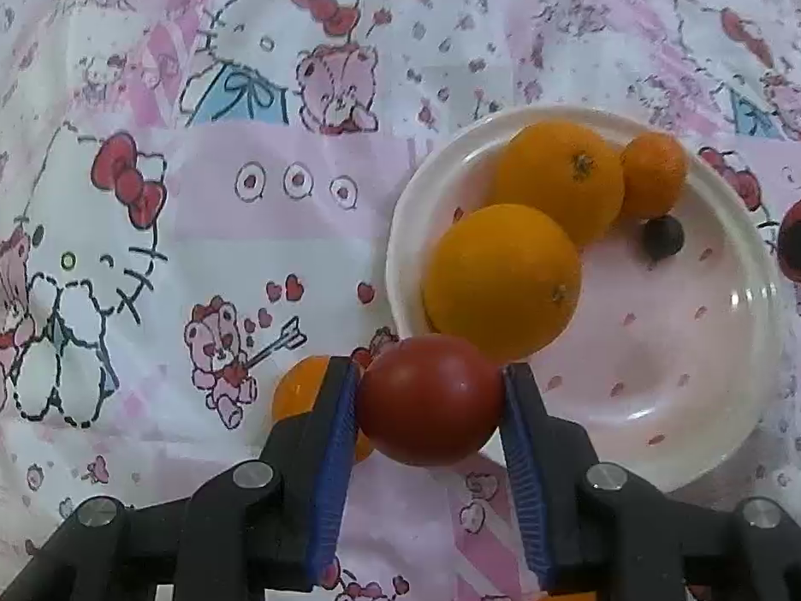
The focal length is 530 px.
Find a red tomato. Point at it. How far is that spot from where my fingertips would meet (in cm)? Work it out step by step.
Where the fingertips would meet: pixel (425, 381), depth ≈ 13.1 cm
Red tomato: pixel (430, 401), depth ≈ 10.1 cm
Ahead = object depth - fingertip depth = 10.1 - 13.1 = -3.0 cm
Right of the fingertips ≈ 0.1 cm
Down from the fingertips ≈ -0.4 cm
Straight-line distance = √(ahead² + right² + down²) = √((-3.0)² + 0.1² + (-0.4)²) = 3.0 cm
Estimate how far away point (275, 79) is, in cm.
26.0
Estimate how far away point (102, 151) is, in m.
0.211
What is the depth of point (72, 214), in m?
0.196
